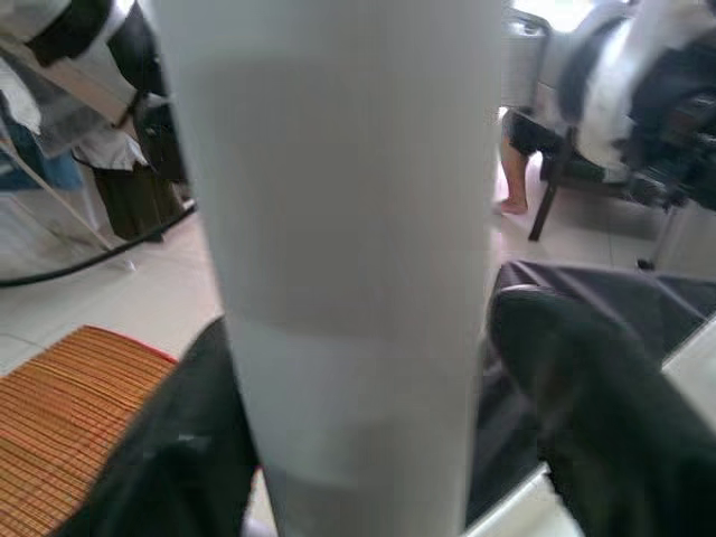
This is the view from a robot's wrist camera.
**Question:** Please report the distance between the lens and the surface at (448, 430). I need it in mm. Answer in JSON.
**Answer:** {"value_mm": 71}

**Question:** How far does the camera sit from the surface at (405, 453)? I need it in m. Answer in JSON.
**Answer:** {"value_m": 0.068}

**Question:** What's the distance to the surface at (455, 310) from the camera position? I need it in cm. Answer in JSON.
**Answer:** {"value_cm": 6.1}

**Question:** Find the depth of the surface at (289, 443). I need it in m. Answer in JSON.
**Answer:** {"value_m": 0.065}

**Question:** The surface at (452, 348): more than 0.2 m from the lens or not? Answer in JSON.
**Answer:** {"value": false}

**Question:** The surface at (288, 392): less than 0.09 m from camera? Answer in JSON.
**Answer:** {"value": true}

